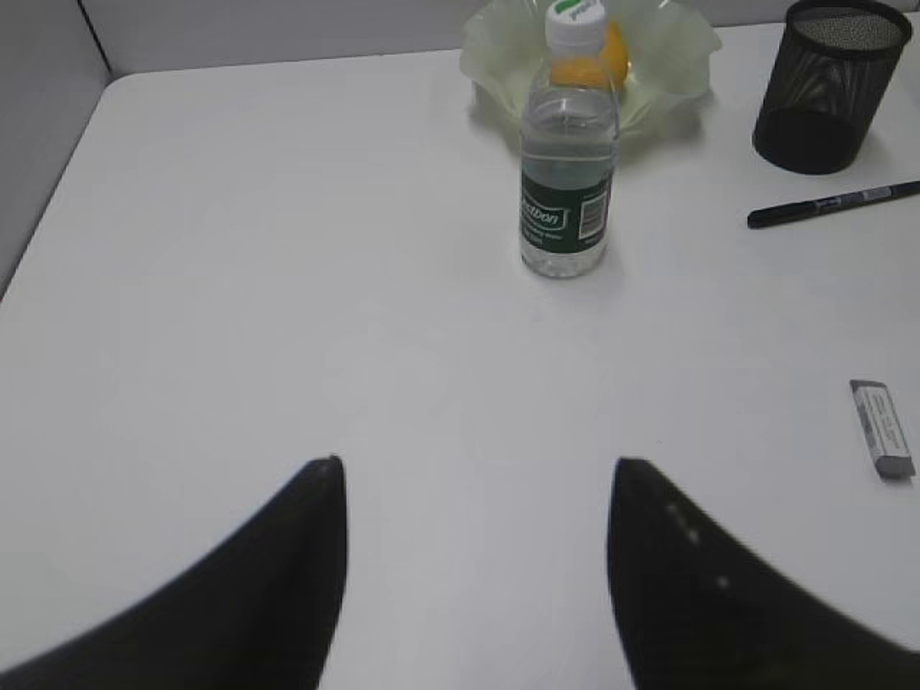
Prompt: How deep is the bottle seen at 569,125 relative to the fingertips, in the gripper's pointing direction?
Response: ~31.1 cm

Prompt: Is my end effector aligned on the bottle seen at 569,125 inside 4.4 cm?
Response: no

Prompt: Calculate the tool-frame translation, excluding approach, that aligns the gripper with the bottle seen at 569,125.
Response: 5.7 cm right; 3.5 cm up

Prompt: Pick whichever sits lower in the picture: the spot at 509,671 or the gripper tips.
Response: the spot at 509,671

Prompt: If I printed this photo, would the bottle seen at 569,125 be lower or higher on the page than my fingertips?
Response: higher

